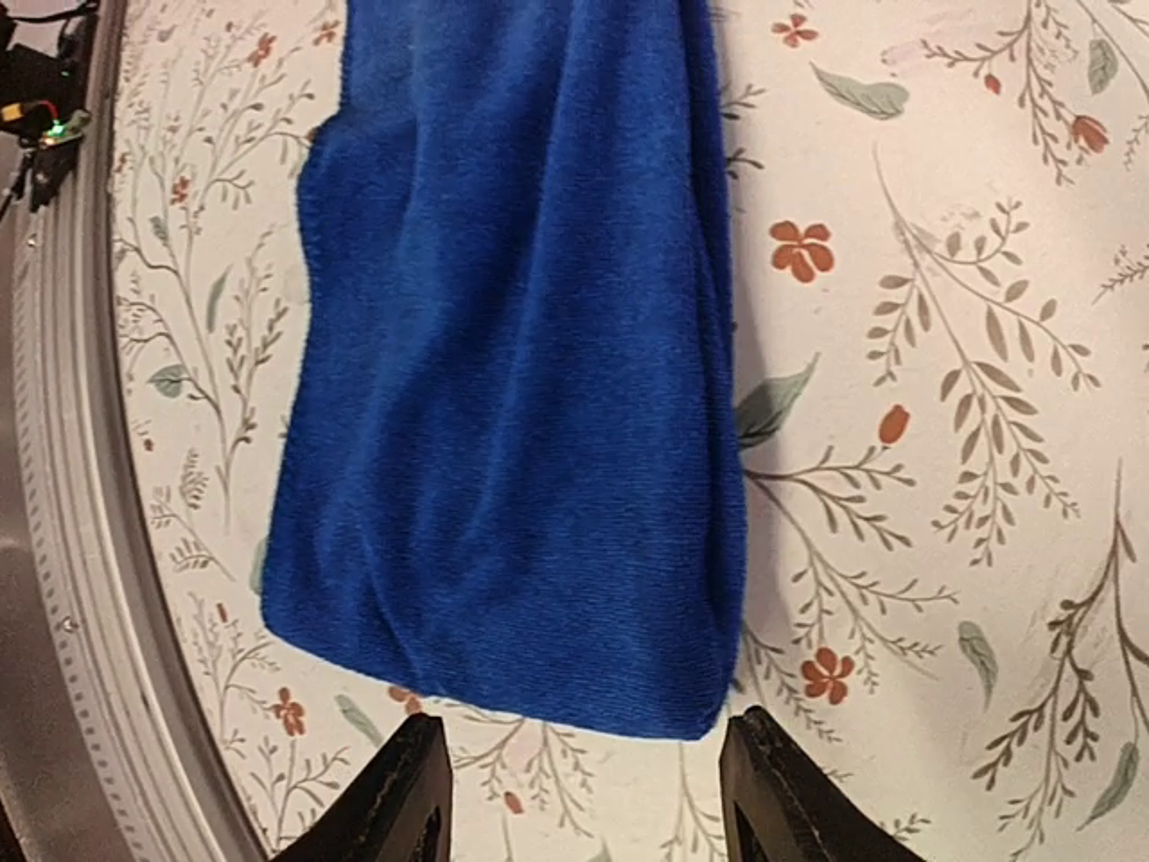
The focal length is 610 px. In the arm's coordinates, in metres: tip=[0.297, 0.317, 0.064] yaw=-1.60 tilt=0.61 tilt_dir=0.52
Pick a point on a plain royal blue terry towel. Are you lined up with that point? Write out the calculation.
Plain royal blue terry towel: at (508, 521)
Going straight down, the gripper lands at: (648, 664)
Offset right in the image ≈ -0.036 m
Offset up in the image ≈ 0.033 m
Image right, in the arm's axes = (cos(yaw), sin(yaw)) = (cos(-1.60), sin(-1.60)) = (-0.029, -1.000)
Image up, in the arm's axes = (-sin(yaw), cos(yaw)) = (1.000, -0.029)
Move = offset right * image right + offset up * image up = -0.036 * (-0.029, -1.000) + 0.033 * (1.000, -0.029) = (0.034, 0.035) m
New position = tip + move = (0.297, 0.317) + (0.034, 0.035) = (0.331, 0.352) m
Distance to move = sqrt(0.034^2 + 0.035^2) = 0.049 m
Lined up (within 0.02 m)? 0.049 >= 0.02, so no
